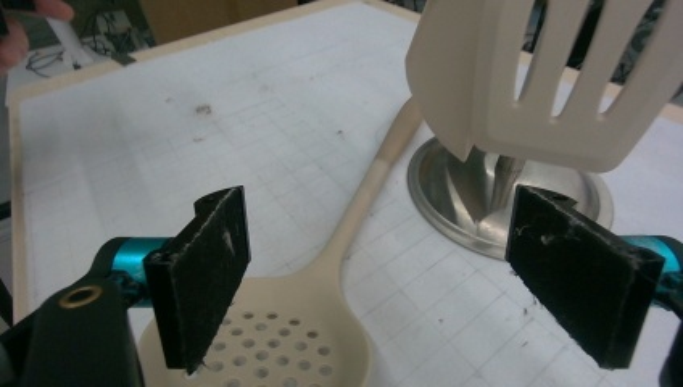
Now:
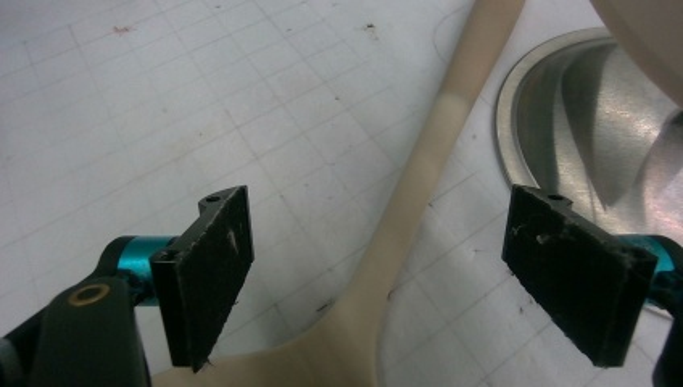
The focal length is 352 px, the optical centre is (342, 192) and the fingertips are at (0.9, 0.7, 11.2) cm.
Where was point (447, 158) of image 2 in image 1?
[379, 192]
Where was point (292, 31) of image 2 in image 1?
[296, 137]
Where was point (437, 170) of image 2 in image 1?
[370, 196]
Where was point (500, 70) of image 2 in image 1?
[412, 150]
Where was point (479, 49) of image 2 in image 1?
[394, 138]
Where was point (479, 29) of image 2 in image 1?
[395, 129]
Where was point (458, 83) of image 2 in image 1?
[384, 153]
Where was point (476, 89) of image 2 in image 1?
[394, 156]
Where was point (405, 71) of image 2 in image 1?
[358, 153]
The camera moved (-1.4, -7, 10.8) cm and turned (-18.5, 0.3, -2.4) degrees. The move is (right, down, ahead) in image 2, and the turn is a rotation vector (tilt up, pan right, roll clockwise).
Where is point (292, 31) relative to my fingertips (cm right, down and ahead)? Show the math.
In image 1: (296, 137)
Lens distortion: small
Without the rotation = (296, 137) rotated by (18.5, -0.3, 2.4) degrees = (294, 7)
Disparity in y = 7 − 31 = -24 px
Pixels from centre = 7 − 192 = -185 px
Depth = (focal length × move down − pixels from centre × move ahead) / disparity = (352 × (-7) − (-185) × 10.8) / (-24) = (-2464 − (-1998)) / (-24) = -466 / (-24) = 19.4 cm
Right of the camera = (x − centre x) × depth / focal length = (292 − 342) × 19.4 / 352 = -2.8 cm
Down from the camera = (y − centre y) × depth / focal length = (31 − 192) × 19.4 / 352 = -8.9 cm
Offset = (right, down, depth) − fingertips = (-2.8, -8.9, 19.4) − (0.9, 0.7, 11.2) = (-3.7, -9.6, 8.2) cm
Between the fingers? no
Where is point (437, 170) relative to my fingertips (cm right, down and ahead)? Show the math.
In image 1: (370, 196)
Lens distortion: small
Without the rotation = (370, 196) rotated by (18.5, -0.3, 2.4) degrees = (372, 80)
Disparity in y = 80 − 170 = -90 px
Pixels from centre = 80 − 192 = -112 px
Depth = (focal length × move down − pixels from centre × move ahead) / disparity = (352 × (-7) − (-112) × 10.8) / (-90) = (-2464 − (-1209.6)) / (-90) = -1254.4 / (-90) = 13.9 cm
Right of the camera = (x − centre x) × depth / focal length = (437 − 342) × 13.9 / 352 = 3.8 cm
Down from the camera = (y − centre y) × depth / focal length = (170 − 192) × 13.9 / 352 = -0.9 cm
Offset = (right, down, depth) − fingertips = (3.8, -0.9, 13.9) − (0.9, 0.7, 11.2) = (2.9, -1.6, 2.7) cm
Between the fingers? no
